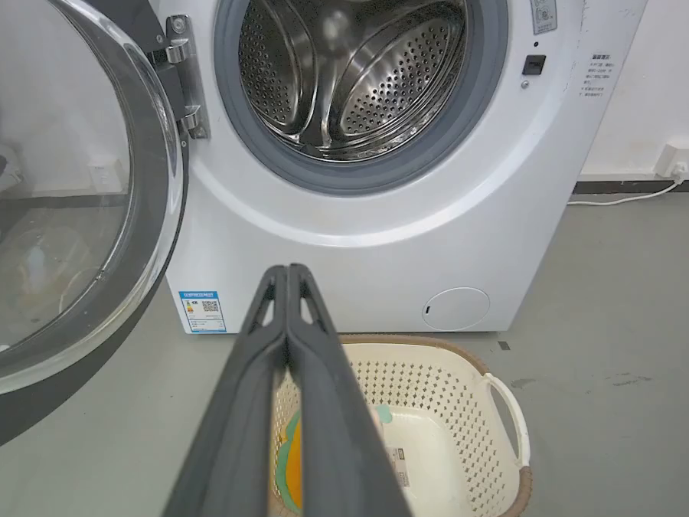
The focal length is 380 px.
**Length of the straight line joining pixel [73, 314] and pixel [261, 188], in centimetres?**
29.4

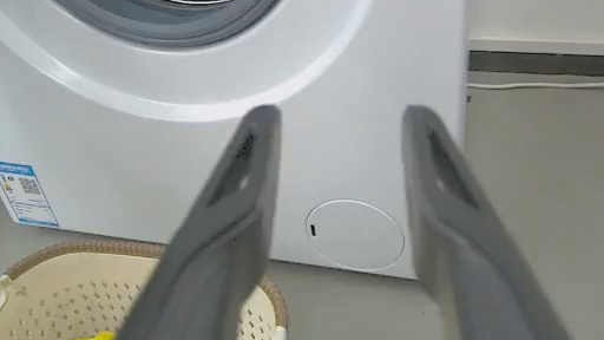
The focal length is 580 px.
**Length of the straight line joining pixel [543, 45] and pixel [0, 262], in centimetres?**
93.1

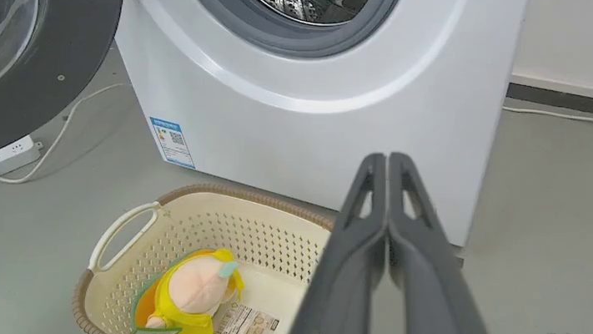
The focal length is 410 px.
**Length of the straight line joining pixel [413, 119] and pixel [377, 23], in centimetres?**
13.2

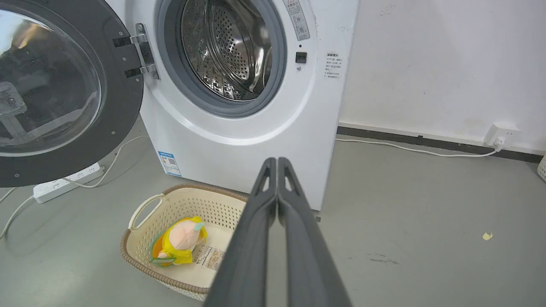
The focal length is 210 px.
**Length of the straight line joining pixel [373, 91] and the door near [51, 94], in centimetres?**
103.9

